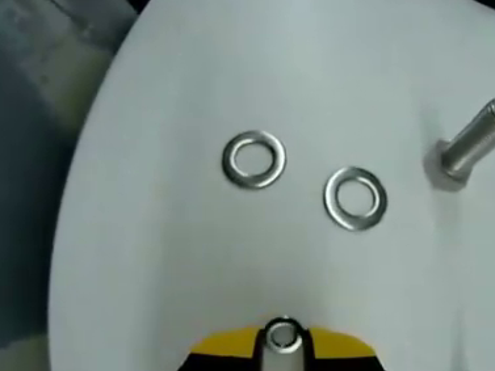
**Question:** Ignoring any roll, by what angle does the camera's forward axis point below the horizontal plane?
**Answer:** 66 degrees

